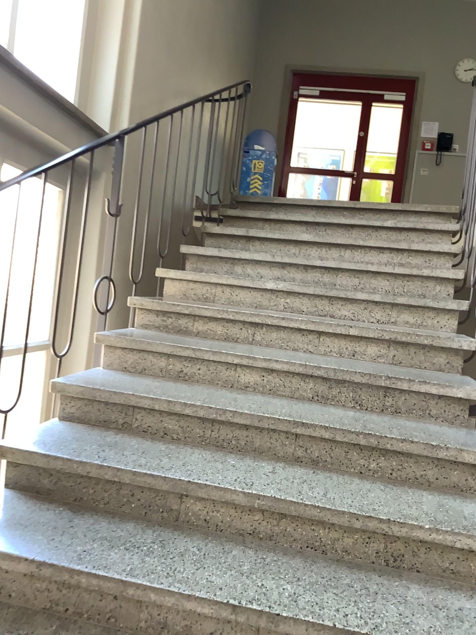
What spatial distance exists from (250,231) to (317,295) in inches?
39.6

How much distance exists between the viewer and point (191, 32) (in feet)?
13.3

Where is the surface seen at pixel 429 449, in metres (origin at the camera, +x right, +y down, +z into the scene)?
(0.64, 0.46, 1.77)

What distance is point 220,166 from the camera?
150 inches

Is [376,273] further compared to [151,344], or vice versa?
[376,273]

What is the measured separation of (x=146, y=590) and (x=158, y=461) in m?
0.45

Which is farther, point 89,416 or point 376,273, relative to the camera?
point 376,273

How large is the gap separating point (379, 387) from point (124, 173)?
6.29 feet

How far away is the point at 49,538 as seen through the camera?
1467 millimetres

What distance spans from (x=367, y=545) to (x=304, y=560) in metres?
0.19

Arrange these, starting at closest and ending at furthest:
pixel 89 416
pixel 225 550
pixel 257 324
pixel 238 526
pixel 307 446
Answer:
1. pixel 225 550
2. pixel 238 526
3. pixel 307 446
4. pixel 89 416
5. pixel 257 324

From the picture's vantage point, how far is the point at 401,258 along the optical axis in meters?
3.06

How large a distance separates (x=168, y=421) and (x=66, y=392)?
16.2 inches

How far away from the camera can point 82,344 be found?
2418 millimetres

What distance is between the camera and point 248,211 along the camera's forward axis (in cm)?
381

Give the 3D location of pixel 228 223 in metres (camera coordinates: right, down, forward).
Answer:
(-0.06, -0.61, 3.71)

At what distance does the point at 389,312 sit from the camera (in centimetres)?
259

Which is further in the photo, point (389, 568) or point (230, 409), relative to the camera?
point (230, 409)

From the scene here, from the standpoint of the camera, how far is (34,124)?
2.21m

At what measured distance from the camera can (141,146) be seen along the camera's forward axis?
10.6 feet

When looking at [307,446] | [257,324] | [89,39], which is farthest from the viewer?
[89,39]

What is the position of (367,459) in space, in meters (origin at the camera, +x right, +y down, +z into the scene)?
(0.45, 0.51, 1.83)

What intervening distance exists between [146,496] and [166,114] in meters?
2.09
